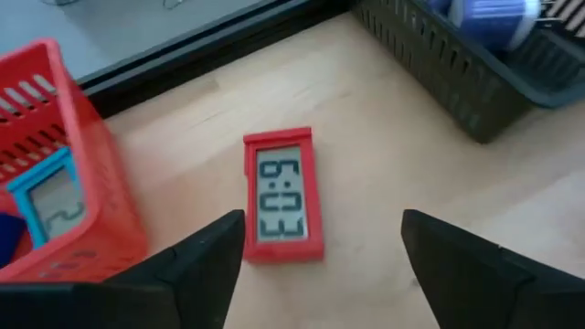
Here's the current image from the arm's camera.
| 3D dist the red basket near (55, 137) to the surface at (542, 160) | 25.0 cm. |
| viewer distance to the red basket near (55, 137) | 16.3 cm. |
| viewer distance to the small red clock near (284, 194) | 13.6 cm. |
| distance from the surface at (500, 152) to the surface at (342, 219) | 8.3 cm. |
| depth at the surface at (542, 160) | 13.6 cm. |
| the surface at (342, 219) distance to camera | 13.4 cm. |
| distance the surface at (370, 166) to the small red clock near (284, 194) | 4.5 cm. |
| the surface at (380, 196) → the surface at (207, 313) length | 9.2 cm. |
